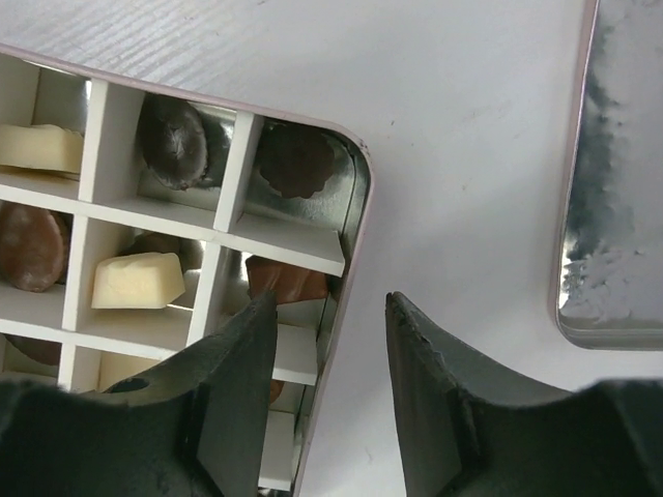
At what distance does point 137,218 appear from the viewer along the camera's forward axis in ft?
0.484

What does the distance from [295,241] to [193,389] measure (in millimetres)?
100

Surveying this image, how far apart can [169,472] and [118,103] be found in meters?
0.131

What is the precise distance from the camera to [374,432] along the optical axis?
0.748 ft

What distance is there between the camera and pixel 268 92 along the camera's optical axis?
0.191 meters

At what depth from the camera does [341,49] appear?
7.44 inches

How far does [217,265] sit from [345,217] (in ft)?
0.229

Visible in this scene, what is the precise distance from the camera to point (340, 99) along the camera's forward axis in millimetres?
193

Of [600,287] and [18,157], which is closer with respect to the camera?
[18,157]

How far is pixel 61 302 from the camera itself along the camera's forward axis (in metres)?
0.172

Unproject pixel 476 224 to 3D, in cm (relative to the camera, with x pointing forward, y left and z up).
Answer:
(20.9, -6.8, 1.1)

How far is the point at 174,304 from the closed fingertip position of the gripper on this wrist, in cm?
6.7

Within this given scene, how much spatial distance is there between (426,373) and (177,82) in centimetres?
16.2

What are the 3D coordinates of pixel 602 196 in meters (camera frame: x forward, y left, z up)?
(0.208, -0.127, 0.025)

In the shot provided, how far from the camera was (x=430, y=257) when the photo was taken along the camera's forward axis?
211mm

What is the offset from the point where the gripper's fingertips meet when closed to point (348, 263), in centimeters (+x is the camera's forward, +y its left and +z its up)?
(0.6, -0.7, 1.2)

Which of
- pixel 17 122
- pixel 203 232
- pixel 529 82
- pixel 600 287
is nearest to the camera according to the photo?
pixel 203 232

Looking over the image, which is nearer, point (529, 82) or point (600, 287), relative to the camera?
point (529, 82)

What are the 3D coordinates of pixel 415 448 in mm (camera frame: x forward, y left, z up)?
(83, -16, -38)

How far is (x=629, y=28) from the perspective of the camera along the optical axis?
0.194 metres

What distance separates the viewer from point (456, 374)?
0.079m

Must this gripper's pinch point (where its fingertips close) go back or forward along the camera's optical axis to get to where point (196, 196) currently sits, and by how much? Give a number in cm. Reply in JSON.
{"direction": "forward", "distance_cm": 3.8}

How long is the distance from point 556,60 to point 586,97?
0.071 ft

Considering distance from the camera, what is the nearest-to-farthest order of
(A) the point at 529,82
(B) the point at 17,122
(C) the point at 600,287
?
(B) the point at 17,122 → (A) the point at 529,82 → (C) the point at 600,287

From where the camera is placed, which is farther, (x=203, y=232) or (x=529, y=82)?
(x=529, y=82)

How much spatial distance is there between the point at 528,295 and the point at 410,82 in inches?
4.58

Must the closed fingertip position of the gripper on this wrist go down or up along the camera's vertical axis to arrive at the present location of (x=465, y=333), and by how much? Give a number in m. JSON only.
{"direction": "down", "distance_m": 0.025}
